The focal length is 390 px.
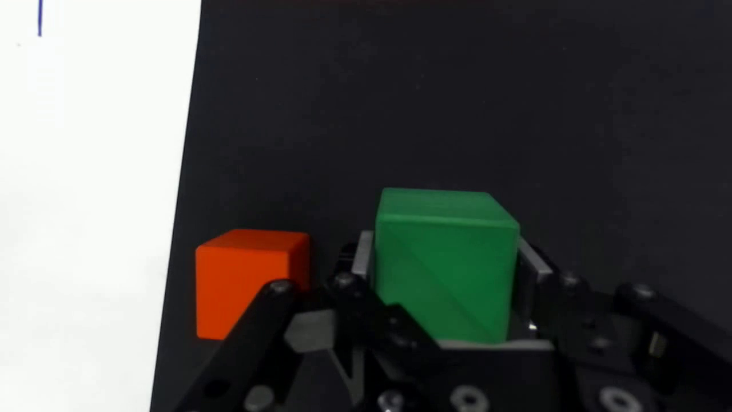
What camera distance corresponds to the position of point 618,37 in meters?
0.214

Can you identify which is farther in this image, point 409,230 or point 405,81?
point 405,81

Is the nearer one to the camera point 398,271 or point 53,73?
point 398,271

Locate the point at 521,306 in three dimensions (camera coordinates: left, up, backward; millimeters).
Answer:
(-60, -37, -145)

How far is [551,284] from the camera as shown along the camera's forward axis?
0.406ft

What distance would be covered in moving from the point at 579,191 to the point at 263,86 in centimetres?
19.6

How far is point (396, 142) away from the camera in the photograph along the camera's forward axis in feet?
0.767

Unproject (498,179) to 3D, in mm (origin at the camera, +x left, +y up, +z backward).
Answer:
(-82, 15, -230)

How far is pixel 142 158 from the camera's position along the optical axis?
252 millimetres

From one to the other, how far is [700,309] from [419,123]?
19.6 cm

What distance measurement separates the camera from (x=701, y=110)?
0.214 metres

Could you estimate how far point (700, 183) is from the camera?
0.219 meters

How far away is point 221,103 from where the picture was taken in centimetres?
24.1

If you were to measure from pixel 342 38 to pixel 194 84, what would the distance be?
9.5cm

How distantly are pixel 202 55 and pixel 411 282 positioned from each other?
0.191 metres

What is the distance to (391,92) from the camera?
0.755 feet

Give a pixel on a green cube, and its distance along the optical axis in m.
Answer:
[445,274], 0.144 m

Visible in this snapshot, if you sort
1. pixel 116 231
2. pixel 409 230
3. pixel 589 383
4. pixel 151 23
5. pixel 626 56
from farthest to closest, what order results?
1. pixel 116 231
2. pixel 151 23
3. pixel 626 56
4. pixel 409 230
5. pixel 589 383
